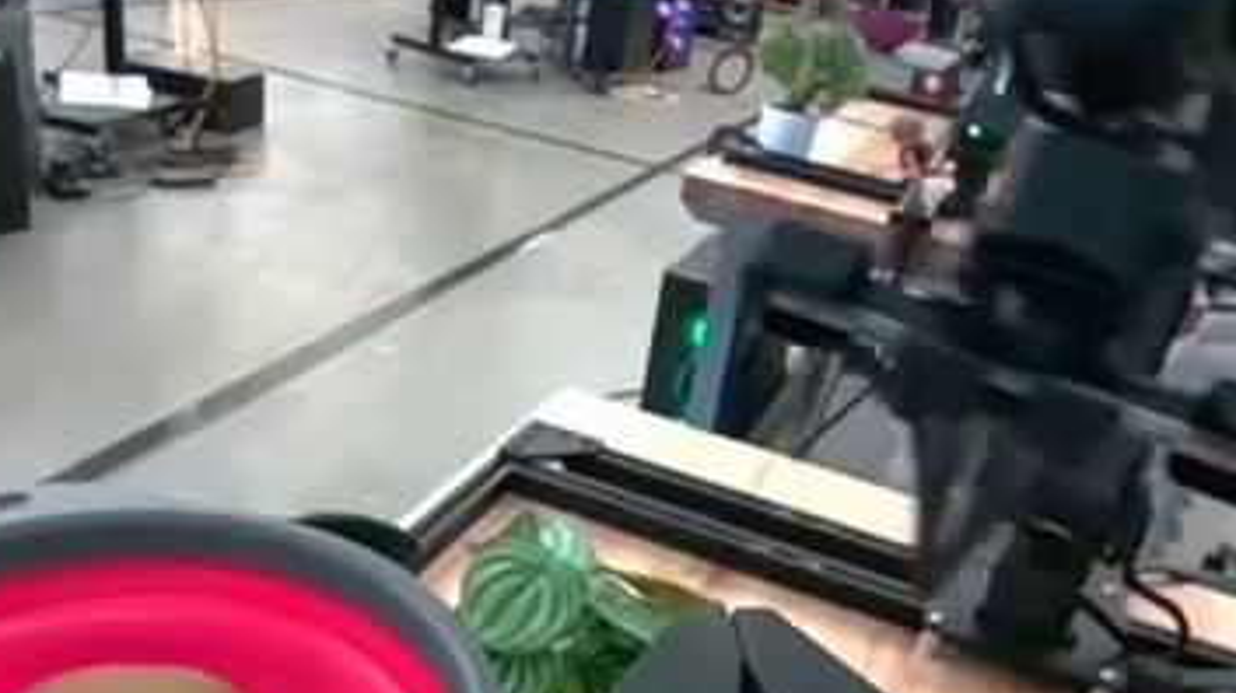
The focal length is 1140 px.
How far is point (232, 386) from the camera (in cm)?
271.7
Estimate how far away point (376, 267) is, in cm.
351.6
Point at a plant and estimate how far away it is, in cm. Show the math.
Pixel: (807, 50)
Opposite edges: (761, 66), (866, 66)
Apparent span = 866 - 761 = 105 px
Physical span ≈ 17.8 cm
Distance = focal length * physical span / apparent span = 1140 * 17.8 / 105 = 193.3 cm
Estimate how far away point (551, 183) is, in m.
4.617
